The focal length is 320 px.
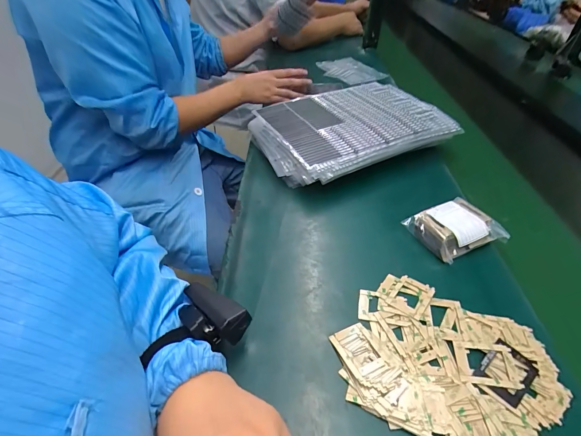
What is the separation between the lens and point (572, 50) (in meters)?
0.978

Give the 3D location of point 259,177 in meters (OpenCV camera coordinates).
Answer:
(-0.053, -0.070, 0.557)

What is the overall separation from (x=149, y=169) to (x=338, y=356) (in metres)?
0.622

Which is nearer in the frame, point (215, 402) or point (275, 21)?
point (215, 402)

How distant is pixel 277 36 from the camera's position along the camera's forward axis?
0.841m

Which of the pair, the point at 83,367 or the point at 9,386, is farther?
the point at 83,367

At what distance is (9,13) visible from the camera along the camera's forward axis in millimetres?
542

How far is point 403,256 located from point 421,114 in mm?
295

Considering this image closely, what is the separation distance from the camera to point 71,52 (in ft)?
1.809

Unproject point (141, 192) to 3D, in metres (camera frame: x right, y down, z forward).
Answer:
(-0.339, -0.058, 0.729)

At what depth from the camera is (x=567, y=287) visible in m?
1.316

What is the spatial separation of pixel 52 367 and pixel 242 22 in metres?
1.394

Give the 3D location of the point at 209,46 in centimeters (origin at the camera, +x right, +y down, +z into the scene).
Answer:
(-21.7, -45.7, 85.8)

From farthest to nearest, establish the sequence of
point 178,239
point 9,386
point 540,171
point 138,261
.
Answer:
point 540,171 > point 178,239 > point 138,261 > point 9,386

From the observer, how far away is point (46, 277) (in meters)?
0.181

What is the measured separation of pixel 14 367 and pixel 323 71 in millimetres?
879

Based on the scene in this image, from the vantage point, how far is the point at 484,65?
4.788 ft

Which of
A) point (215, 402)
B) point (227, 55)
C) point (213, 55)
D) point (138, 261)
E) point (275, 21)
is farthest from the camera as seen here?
point (227, 55)

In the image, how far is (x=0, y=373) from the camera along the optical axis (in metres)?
0.155

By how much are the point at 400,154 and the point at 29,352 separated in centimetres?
52.0

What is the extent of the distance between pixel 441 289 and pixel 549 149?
1139 mm

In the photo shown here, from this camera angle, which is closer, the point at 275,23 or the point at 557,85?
the point at 275,23

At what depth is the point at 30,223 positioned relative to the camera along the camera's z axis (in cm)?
18.5
